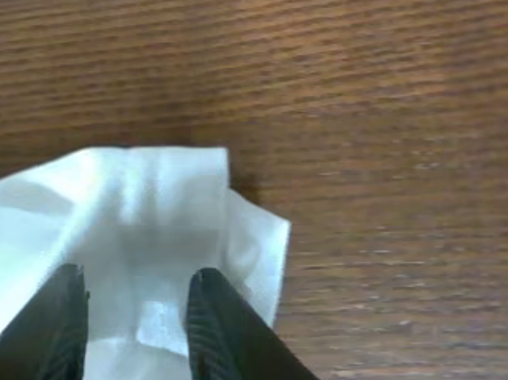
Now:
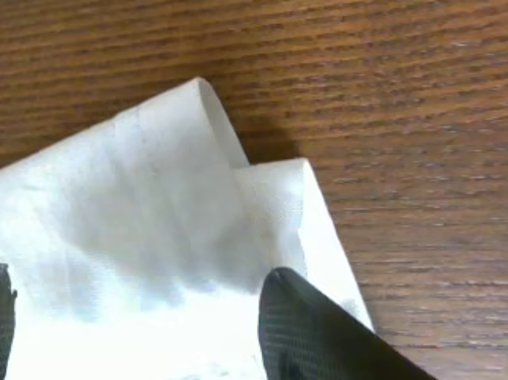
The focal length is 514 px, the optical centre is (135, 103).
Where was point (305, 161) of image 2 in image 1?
moved
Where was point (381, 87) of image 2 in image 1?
[193, 88]
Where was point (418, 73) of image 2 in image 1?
[222, 76]
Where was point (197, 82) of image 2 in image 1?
moved
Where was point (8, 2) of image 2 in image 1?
out of view
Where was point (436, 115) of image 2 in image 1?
[237, 111]
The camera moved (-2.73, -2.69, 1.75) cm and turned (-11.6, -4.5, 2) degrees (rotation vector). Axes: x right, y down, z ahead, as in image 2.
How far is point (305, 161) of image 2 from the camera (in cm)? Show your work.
Match in image 1: it moved, so can't triangulate
Estimated depth ≈ 10.6 cm
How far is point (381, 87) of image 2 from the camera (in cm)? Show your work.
Match in image 1: (193, 88)
Lens distortion: small
Without the rotation = (193, 88) rotated by (11.6, 4.5, -2) degrees = (234, -22)
Shift in x = 234 - 381 = -147 px
Pixels from centre = 234 - 135 = 99 px
Depth = (focal length · move right - pixels from centre · move ahead) / shift = (514 · (-2.73) - 99 · 1.75) / (-147) = (-1403.22 - 173.25) / (-147) = -1576.47 / (-147) = 10.7 cm
